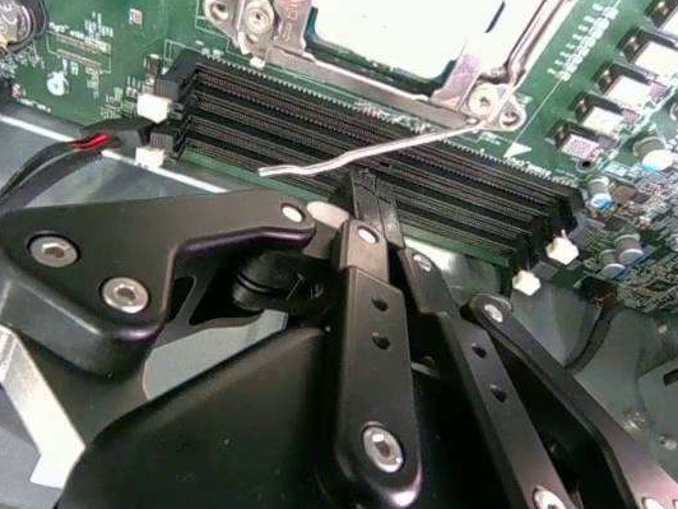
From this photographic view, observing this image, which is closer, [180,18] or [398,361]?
[398,361]

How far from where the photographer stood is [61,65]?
0.164 meters

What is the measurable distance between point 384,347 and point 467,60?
9.1 cm

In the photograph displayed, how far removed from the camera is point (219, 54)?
0.153 metres

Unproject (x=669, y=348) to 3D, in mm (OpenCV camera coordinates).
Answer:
(135, 38, 212)

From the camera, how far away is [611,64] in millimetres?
141

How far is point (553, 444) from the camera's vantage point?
0.318 ft

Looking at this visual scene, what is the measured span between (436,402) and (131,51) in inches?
5.56

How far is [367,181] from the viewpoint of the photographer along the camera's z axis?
14.9 centimetres

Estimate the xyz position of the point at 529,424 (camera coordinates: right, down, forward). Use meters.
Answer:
(0.030, 0.027, 0.083)

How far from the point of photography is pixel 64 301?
65 mm

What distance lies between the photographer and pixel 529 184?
17.1 cm

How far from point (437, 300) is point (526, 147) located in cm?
7.8

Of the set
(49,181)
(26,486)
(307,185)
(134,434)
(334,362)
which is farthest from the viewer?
(307,185)

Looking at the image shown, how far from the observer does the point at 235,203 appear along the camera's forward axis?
105 millimetres

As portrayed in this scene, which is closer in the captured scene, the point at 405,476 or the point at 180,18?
the point at 405,476

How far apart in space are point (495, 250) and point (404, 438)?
0.141 meters
